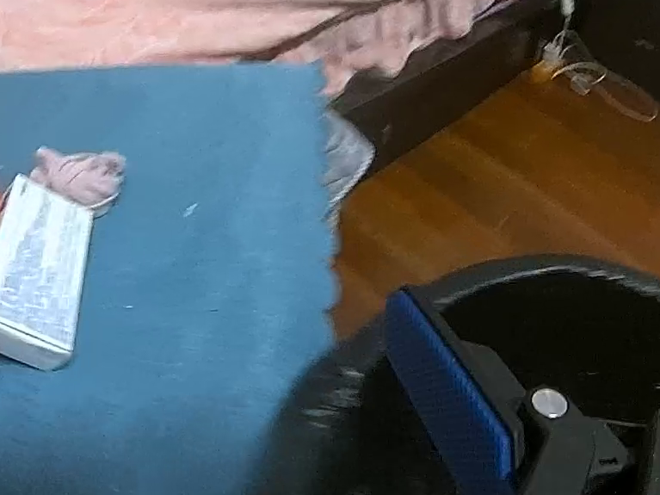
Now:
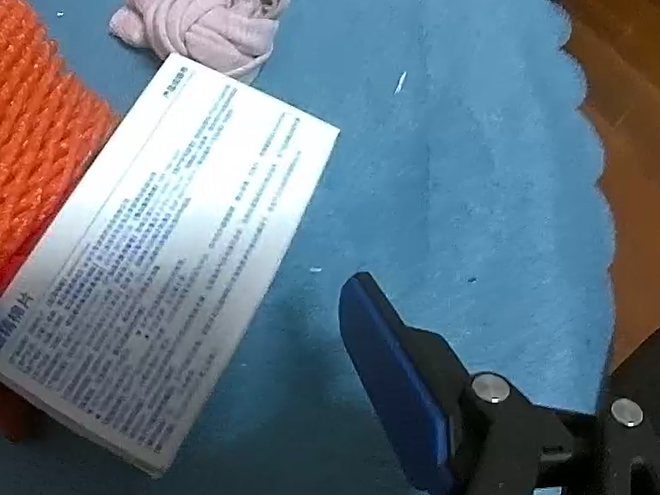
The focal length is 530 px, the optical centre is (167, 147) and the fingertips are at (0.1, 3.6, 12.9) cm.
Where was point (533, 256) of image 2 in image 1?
[253, 298]
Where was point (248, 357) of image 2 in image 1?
[85, 331]
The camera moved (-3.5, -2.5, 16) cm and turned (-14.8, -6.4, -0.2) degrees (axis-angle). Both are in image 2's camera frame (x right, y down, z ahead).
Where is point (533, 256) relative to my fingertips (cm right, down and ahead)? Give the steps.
In image 1: (253, 298)
Lens distortion: too large to triangulate
Depth by eye ≈ 14.0 cm
Right of the camera ≈ 12.0 cm
Down from the camera ≈ 3.5 cm
From the fingertips = (right, down, depth) − fingertips = (12.0, 3.5, 14.0) − (0.1, 3.6, 12.9) = (11.9, -0.1, 1.1) cm
Between the fingers? no
